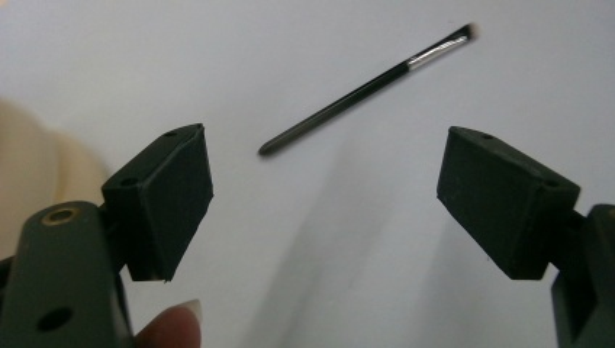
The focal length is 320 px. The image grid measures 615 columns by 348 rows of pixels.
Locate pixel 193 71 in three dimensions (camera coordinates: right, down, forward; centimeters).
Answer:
(-7.7, -7.0, 21.3)

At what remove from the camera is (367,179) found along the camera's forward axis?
0.556 ft

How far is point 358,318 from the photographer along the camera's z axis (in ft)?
0.478

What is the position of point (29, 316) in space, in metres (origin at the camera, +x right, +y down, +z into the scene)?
(-0.042, 0.021, 0.047)

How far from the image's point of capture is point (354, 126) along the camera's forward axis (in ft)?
0.596

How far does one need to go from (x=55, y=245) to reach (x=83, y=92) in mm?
205

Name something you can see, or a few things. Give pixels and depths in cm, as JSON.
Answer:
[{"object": "brush", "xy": [367, 89], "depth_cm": 18.5}]

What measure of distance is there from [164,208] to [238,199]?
0.097m

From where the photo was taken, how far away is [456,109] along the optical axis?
0.178 meters

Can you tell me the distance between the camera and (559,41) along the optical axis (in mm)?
186

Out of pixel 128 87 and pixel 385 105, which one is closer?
pixel 385 105

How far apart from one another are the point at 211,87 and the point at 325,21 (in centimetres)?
9.0

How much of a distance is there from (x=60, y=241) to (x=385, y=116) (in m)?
0.159

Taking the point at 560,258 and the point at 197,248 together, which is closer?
the point at 560,258

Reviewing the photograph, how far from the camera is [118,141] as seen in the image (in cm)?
19.9

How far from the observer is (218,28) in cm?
22.6

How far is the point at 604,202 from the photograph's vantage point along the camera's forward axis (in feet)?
0.498

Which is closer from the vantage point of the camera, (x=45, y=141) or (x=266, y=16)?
(x=45, y=141)
